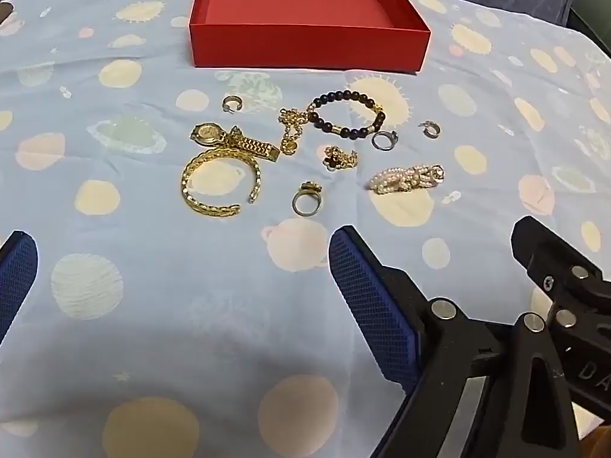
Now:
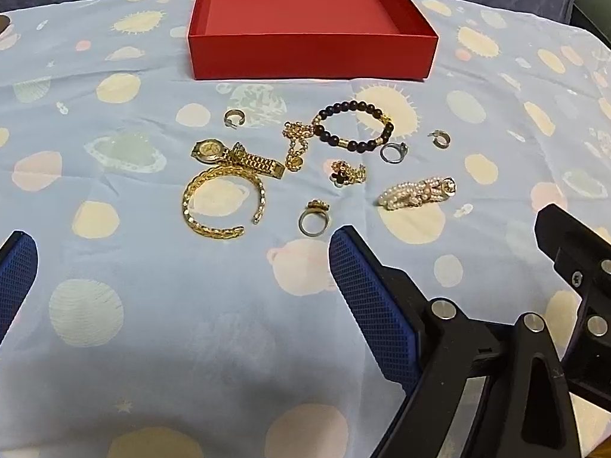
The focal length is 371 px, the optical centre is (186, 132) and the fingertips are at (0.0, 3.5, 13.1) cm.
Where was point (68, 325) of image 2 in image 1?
[69, 298]
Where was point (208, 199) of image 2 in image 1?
[206, 179]
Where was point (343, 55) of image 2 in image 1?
[339, 47]
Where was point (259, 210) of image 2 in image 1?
[255, 190]
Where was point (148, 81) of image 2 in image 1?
[149, 67]
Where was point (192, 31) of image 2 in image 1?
[193, 21]
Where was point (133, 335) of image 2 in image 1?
[131, 308]
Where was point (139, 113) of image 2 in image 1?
[140, 97]
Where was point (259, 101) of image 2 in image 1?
[256, 88]
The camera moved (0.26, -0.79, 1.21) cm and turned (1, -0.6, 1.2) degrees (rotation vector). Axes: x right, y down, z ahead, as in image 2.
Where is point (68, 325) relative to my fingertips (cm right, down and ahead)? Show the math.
Match in image 1: (69, 298)
Lens distortion: too large to triangulate
Depth by eye ≈ 19.9 cm
Right of the camera ≈ -7.3 cm
Down from the camera ≈ 12.0 cm
From the fingertips = (right, down, depth) - fingertips = (-7.3, 12.0, 19.9) - (0.0, 3.5, 13.1) = (-7.3, 8.5, 6.8) cm
Between the fingers? no
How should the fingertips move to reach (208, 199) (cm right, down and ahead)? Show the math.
Match in image 1: (206, 179)
Lens distortion: small
With the camera's turn undone = (206, 179) rotated by (-1, 0.6, -1.2) degrees = (211, 185)
Shift in y = 185 - 199 = -14 px
Pixels from centre = 185 - 132 = 53 px
Depth = (focal length * move down - pixels from centre * move ahead) / shift = (371 * (-0.79) - 53 * 1.21) / (-14) = (-293.09 - 64.13) / (-14) = -357.22 / (-14) = 25.5 cm
Right of the camera = (x - centre x) * depth / focal length = (208 - 186) * 25.5 / 371 = 1.5 cm
Down from the camera = (y - centre y) * depth / focal length = (199 - 132) * 25.5 / 371 = 4.6 cm
From the fingertips = (right, down, depth) - fingertips = (1.5, 4.6, 25.5) - (0.0, 3.5, 13.1) = (1.5, 1.1, 12.4) cm
Between the fingers? no
